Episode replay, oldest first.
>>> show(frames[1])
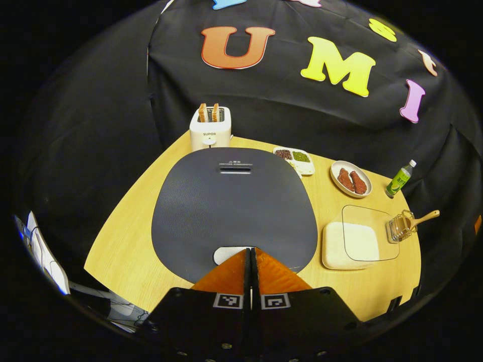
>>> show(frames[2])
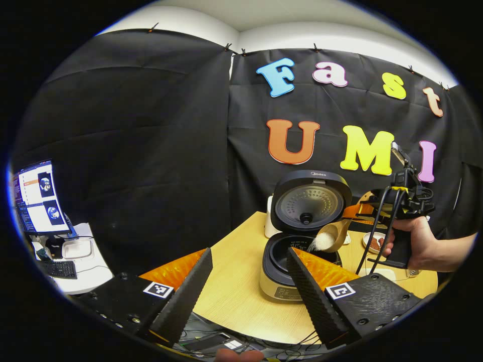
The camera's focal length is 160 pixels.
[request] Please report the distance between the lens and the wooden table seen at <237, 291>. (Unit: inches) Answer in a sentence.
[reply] It's 14.5 inches away.
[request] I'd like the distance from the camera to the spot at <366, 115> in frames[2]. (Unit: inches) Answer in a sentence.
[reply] The camera is 25.3 inches from the spot at <366, 115> in frames[2].
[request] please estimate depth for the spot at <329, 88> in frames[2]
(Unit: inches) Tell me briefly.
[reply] 27.8 inches, roughly.
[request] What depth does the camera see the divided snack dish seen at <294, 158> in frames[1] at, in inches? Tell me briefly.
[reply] 21.7 inches from the camera.
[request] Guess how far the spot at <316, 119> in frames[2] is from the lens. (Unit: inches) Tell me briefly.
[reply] About 31.1 inches from the camera.
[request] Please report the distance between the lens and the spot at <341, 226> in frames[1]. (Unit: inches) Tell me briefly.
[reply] 12.2 inches.
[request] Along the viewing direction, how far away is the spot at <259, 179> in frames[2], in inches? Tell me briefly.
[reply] About 39.0 inches from the camera.
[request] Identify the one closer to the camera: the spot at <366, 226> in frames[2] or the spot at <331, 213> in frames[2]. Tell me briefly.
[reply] Should be the spot at <331, 213> in frames[2].
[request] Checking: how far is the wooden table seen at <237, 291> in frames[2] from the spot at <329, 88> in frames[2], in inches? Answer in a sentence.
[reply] That's roughly 46.9 inches.
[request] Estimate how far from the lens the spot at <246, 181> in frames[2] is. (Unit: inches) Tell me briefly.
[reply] Somewhere near 41.2 inches.
